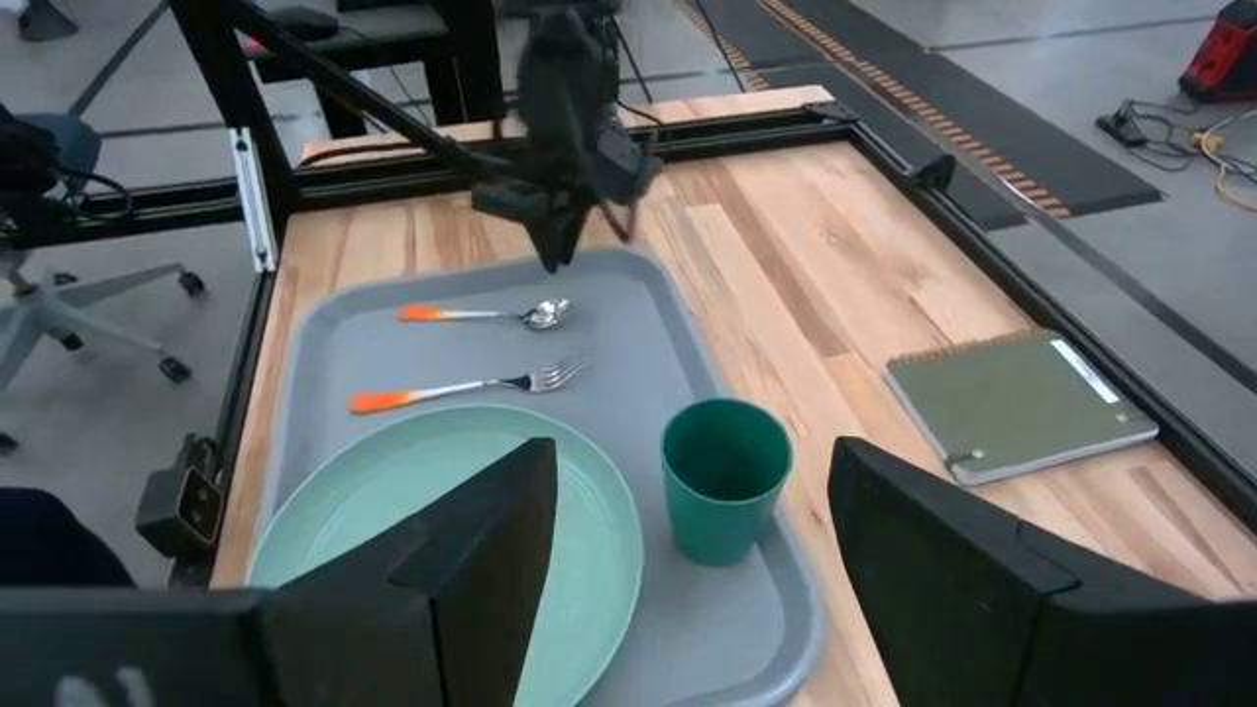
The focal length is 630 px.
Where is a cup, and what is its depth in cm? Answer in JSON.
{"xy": [727, 440], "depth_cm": 42.5}
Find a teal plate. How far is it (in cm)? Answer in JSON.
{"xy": [403, 468], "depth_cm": 48.2}
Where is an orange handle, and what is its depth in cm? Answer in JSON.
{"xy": [368, 403], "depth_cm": 55.0}
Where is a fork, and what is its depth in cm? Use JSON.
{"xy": [539, 381], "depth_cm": 56.7}
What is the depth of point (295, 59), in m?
0.69
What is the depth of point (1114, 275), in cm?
195.8
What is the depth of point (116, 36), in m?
3.59
